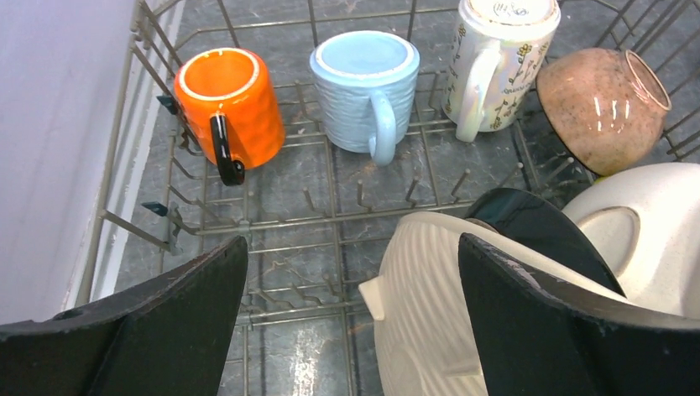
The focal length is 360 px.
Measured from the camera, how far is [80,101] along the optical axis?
0.44 meters

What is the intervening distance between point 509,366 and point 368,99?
253 millimetres

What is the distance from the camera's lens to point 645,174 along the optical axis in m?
0.25

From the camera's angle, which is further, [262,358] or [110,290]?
[110,290]

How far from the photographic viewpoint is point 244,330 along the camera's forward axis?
35.6 cm

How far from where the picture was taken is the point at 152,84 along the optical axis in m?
0.49

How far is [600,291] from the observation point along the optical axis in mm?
137

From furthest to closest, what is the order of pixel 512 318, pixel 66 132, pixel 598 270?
pixel 66 132 → pixel 598 270 → pixel 512 318

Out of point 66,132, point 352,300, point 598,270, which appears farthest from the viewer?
point 66,132

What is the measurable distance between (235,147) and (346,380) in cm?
24.2

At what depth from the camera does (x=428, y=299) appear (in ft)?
0.66

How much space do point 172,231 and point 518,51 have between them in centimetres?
33.2

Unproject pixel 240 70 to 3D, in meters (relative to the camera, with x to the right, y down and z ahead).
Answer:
(-0.099, -0.116, 0.329)

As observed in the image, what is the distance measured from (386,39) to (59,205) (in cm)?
39.8

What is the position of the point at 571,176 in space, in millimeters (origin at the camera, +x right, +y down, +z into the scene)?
(254, -25, 409)

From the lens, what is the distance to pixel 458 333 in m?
0.18

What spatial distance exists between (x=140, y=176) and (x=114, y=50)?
204mm

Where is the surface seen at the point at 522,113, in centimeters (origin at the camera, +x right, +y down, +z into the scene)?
(21.1, -10.3, 43.8)

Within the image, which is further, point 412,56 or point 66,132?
point 66,132

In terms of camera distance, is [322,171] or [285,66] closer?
[322,171]

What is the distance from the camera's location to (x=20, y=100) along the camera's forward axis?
1.196 ft

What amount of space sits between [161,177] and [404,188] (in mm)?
284

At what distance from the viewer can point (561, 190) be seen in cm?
40.3
